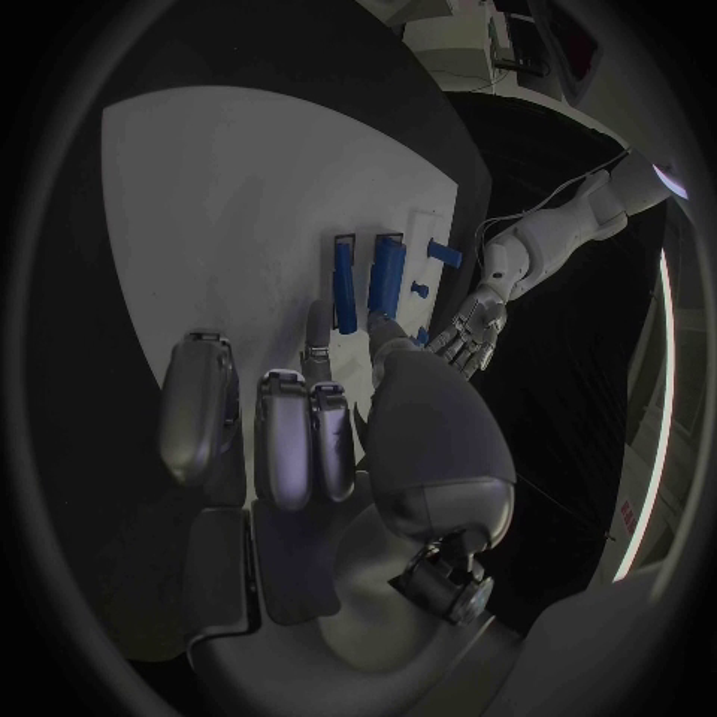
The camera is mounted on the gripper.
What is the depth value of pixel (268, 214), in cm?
9.5
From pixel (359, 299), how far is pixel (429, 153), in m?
0.175
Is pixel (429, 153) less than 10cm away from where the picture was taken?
no
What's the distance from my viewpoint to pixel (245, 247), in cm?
9.3
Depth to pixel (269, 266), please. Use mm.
108
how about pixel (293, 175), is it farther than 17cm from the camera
no
